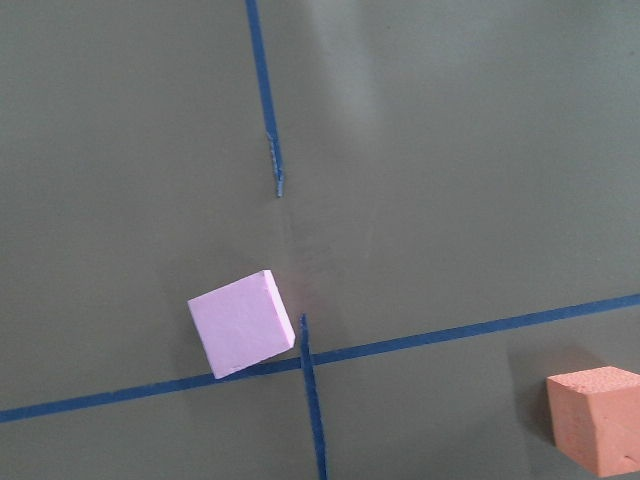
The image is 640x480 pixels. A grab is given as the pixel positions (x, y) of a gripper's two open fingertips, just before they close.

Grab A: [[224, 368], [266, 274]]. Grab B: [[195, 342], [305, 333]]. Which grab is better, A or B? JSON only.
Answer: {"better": "B", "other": "too_narrow"}

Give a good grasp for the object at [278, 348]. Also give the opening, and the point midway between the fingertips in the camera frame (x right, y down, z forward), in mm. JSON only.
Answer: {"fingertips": [[196, 340], [293, 301]], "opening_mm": 83, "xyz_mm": [-61, 63, 375]}

